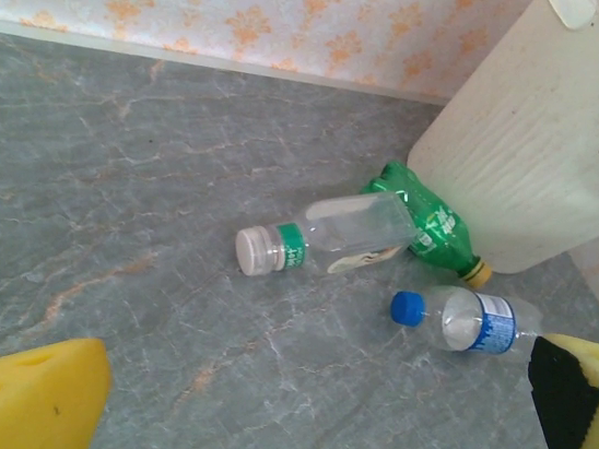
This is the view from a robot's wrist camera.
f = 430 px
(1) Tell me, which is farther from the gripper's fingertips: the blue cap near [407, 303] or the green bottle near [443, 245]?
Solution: green bottle
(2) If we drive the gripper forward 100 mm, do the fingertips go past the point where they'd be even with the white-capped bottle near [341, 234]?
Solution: No
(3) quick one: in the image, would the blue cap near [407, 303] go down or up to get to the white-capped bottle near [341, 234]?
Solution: up
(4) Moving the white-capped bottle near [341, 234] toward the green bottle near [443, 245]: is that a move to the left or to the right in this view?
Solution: right
